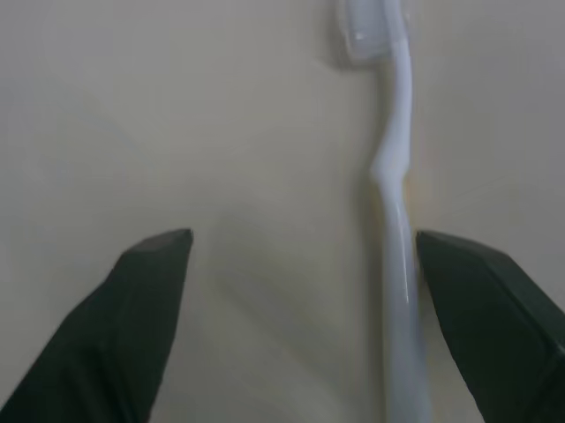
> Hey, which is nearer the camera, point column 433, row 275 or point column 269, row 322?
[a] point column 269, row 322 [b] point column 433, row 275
b
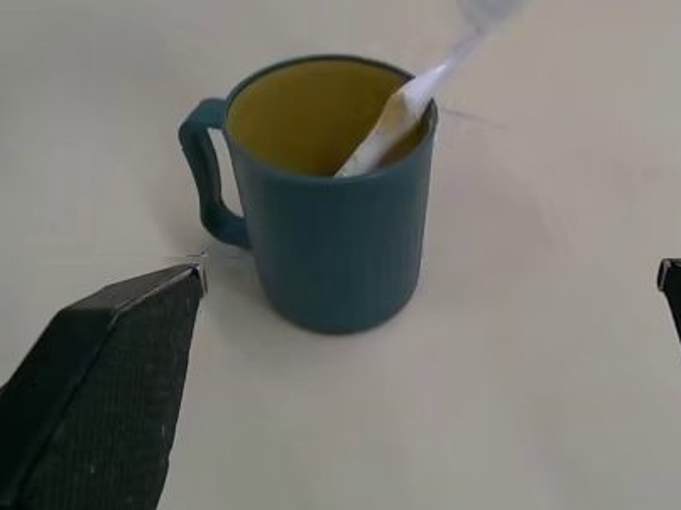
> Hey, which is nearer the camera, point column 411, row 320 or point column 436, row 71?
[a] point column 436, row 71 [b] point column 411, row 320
a
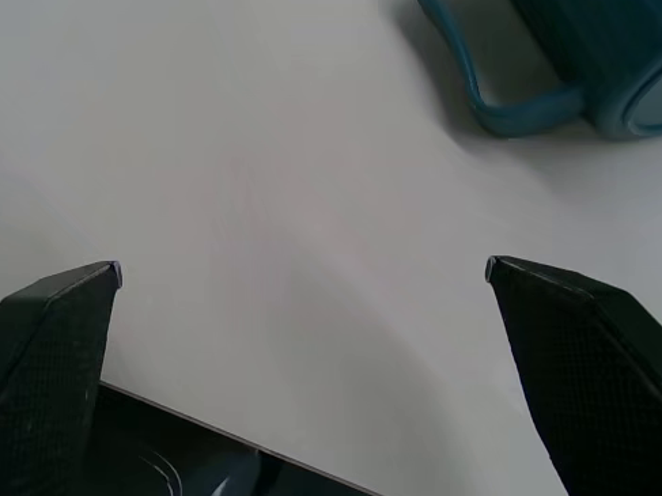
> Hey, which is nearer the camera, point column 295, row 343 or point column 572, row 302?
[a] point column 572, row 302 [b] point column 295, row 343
a
